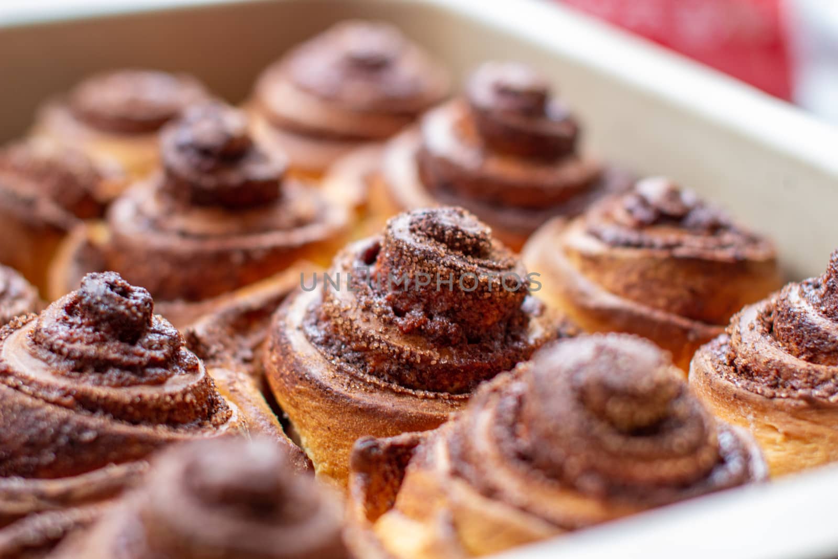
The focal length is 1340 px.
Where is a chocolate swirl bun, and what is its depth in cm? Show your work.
Location: (400, 333)
Edge pixels: (285, 409), (516, 258)
Span in pixels = sqrt((516 - 285)^2 + (409 - 258)^2) = 276 px
Physical span ≈ 6.7 cm
Depth = focal length * physical span / span in pixels = 1340 * 6.7 / 276 = 32.5 cm
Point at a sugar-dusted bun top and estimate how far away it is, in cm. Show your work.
Location: (133, 100)
Edge pixels: (69, 105), (207, 93)
Span in pixels = sqrt((207 - 69)^2 + (105 - 93)^2) = 139 px
Physical span ≈ 5.3 cm
Depth = focal length * physical span / span in pixels = 1340 * 5.3 / 139 = 51.1 cm
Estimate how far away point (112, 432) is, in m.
0.292
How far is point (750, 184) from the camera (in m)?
0.442
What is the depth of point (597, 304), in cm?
37.3
